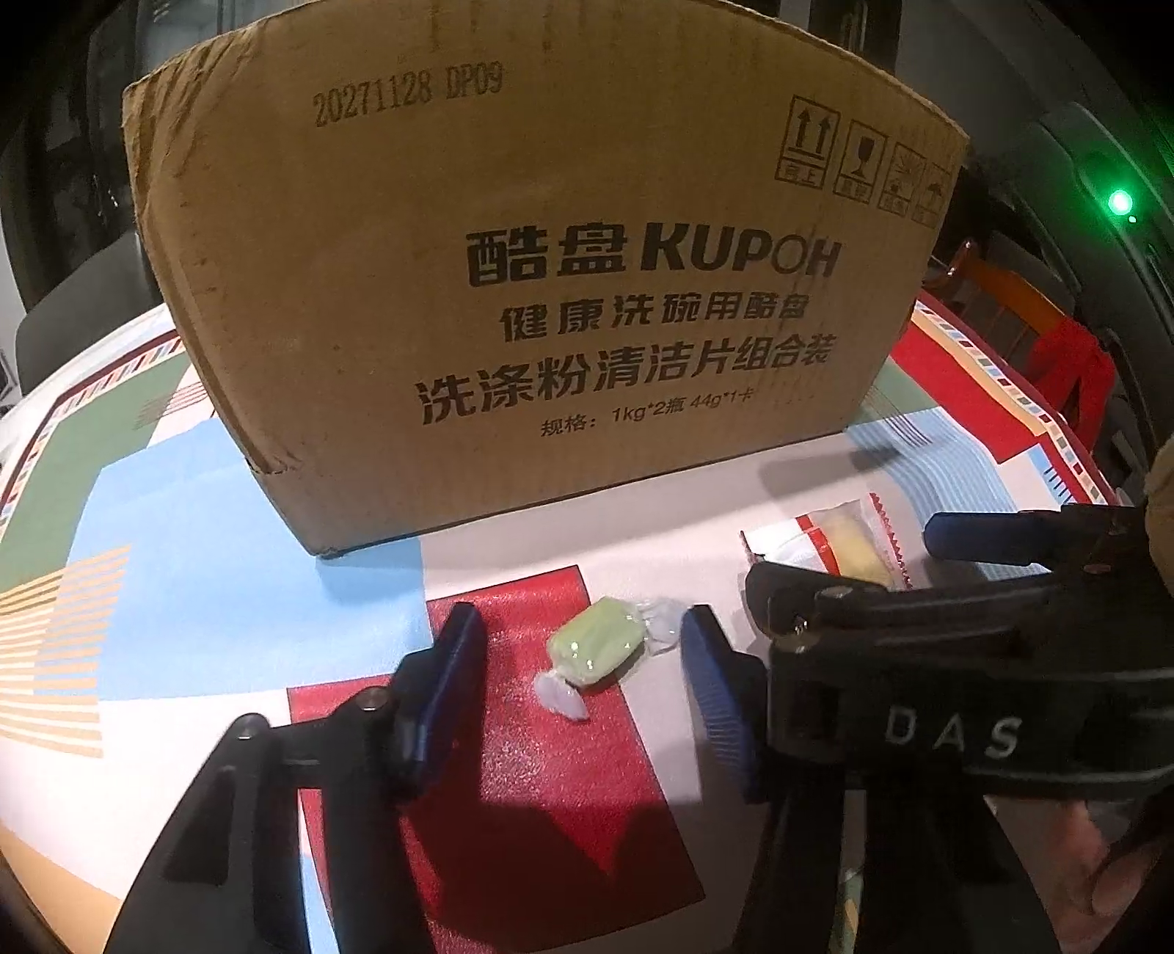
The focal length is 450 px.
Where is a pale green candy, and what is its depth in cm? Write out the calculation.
Pixel: (605, 634)
Edges: (576, 615), (615, 668)
Apparent size = sqrt((615 - 576)**2 + (668 - 615)**2) = 66 px
Physical size ~ 1.7 cm
Depth = focal length * physical size / apparent size = 450 * 1.7 / 66 = 11.6 cm
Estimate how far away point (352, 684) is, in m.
0.106
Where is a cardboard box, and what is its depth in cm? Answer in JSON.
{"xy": [470, 256], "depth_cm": 7.6}
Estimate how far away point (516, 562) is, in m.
0.135
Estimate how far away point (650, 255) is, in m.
0.088
